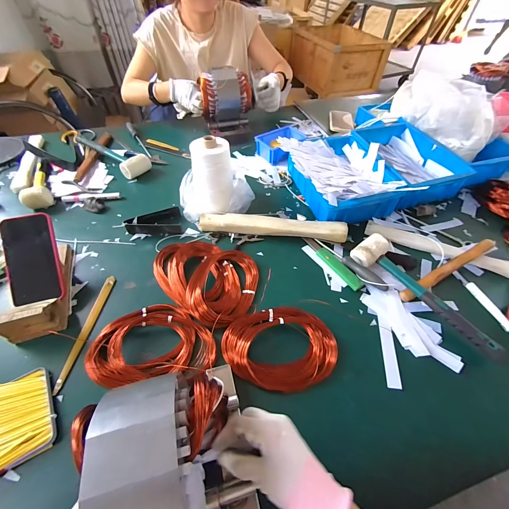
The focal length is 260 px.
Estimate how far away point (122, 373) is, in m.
0.433
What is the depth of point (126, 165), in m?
0.774
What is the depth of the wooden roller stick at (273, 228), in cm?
61.4
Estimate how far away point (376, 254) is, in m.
0.465
